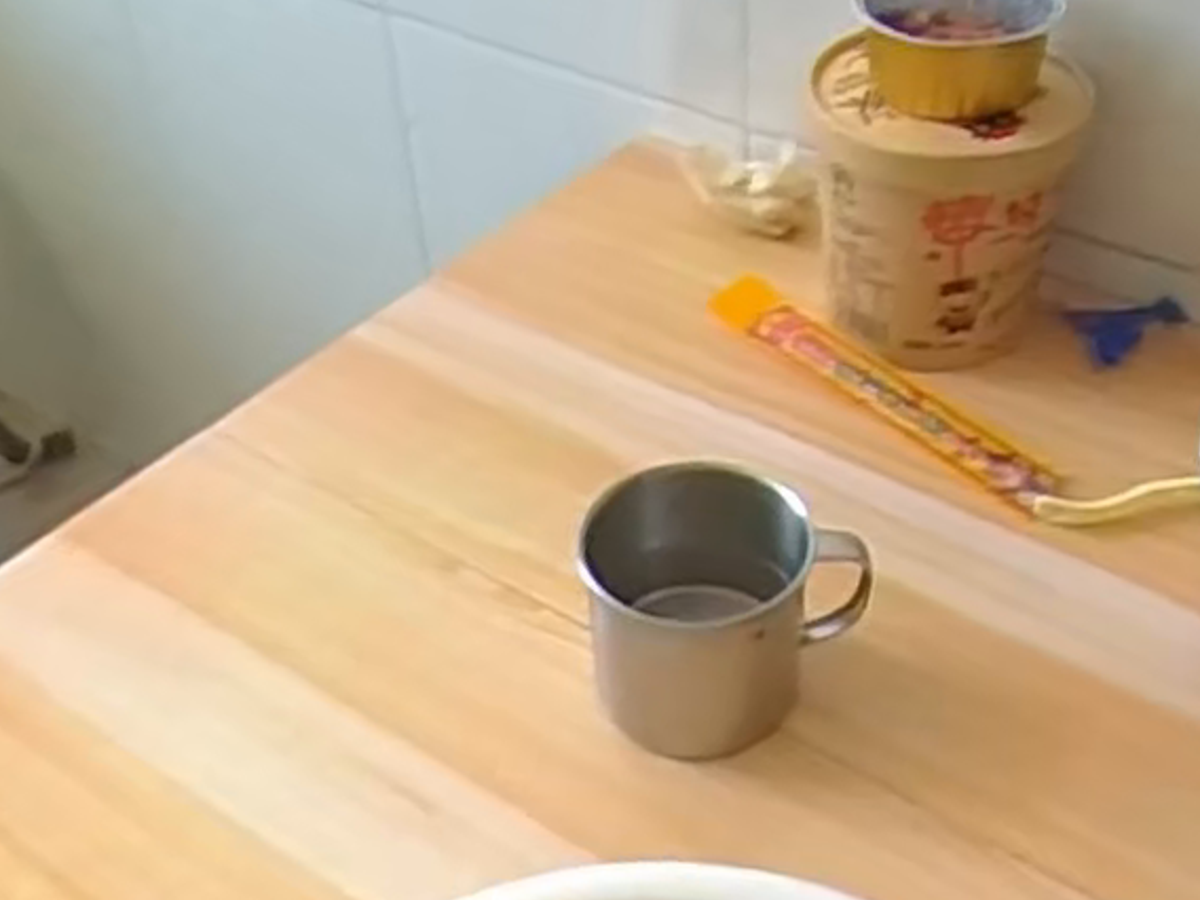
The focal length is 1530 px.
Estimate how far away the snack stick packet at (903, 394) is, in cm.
64.1
